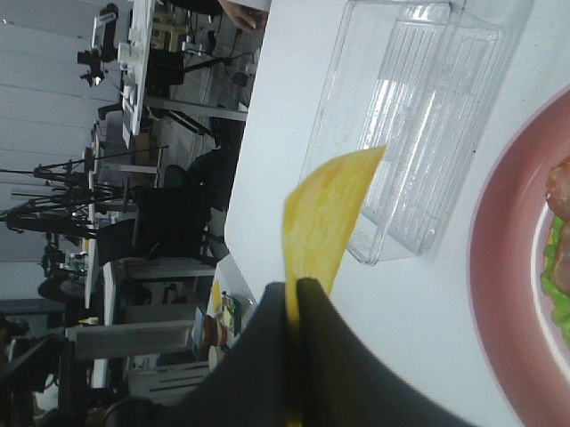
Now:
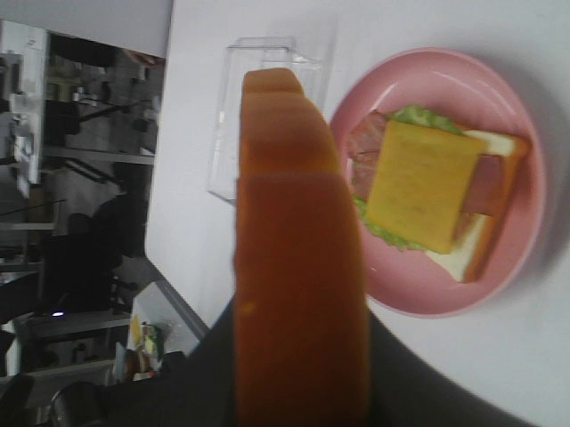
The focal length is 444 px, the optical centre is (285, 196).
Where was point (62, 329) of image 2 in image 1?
[155, 273]
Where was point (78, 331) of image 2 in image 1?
[169, 277]
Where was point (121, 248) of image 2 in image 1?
[212, 203]
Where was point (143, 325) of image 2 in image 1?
[223, 294]
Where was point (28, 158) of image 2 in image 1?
[132, 108]
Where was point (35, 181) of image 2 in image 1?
[135, 131]
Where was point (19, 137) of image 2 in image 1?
[125, 86]
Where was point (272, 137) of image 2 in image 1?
moved
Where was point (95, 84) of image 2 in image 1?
[202, 33]
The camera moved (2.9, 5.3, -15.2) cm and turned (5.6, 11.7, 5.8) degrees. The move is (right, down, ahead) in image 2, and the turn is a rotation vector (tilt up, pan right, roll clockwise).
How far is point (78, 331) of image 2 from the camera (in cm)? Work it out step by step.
In image 1: (169, 277)
Lens distortion: small
Corrected for the turn = (169, 277) rotated by (-5.6, -11.7, -5.8) degrees = (73, 349)
Parallax in y = 349 - 331 = 18 px
Pixels from centre = 349 - 196 = 153 px
Depth = (focal length * move down - pixels from centre * move ahead) / parallax = (444 * 5.3 - 153 * (-15.2)) / 18 = (2353.2 - (-2325.6)) / 18 = 4678.8 / 18 = 259.9 cm
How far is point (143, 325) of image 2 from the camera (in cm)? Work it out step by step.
In image 1: (223, 294)
Lens distortion: small
Corrected for the turn = (223, 294) rotated by (-5.6, -11.7, -5.8) degrees = (137, 358)
Parallax in y = 358 - 325 = 33 px
Pixels from centre = 358 - 196 = 162 px
Depth = (focal length * move down - pixels from centre * move ahead) / parallax = (444 * 5.3 - 162 * (-15.2)) / 33 = (2353.2 - (-2462.4)) / 33 = 4815.6 / 33 = 145.9 cm
